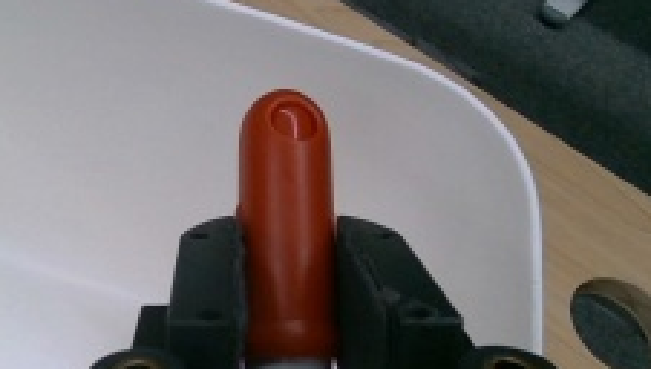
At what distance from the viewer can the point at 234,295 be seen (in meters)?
0.078

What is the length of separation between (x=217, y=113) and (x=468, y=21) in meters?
1.447

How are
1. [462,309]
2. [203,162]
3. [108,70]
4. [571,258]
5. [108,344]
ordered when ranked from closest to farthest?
1. [462,309]
2. [108,70]
3. [203,162]
4. [108,344]
5. [571,258]

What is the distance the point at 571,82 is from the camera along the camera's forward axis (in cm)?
148.5

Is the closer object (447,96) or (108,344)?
(447,96)

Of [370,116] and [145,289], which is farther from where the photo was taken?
[145,289]

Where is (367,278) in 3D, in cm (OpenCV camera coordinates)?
(0.5, 1.3, 8.5)

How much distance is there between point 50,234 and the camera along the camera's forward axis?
0.242 metres

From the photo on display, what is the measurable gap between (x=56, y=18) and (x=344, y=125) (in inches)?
3.24

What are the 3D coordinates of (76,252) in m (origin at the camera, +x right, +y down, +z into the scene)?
(-0.102, 0.028, 0.245)

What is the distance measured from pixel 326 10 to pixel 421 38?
1.113 metres

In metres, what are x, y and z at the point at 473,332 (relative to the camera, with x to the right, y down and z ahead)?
(0.032, 0.033, 0.141)

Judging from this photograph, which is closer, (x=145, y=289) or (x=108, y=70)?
(x=108, y=70)

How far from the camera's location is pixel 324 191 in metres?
0.106

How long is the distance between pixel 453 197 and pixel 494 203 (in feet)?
0.049

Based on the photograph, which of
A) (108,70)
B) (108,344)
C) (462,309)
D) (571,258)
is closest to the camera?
(462,309)

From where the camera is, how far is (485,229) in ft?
0.495

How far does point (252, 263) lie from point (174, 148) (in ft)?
0.343

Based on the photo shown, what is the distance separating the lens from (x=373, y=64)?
0.154 meters

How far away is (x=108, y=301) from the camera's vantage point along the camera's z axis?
247 mm

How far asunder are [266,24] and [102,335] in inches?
5.95

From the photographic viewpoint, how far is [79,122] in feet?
0.634

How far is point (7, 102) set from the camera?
0.631 feet
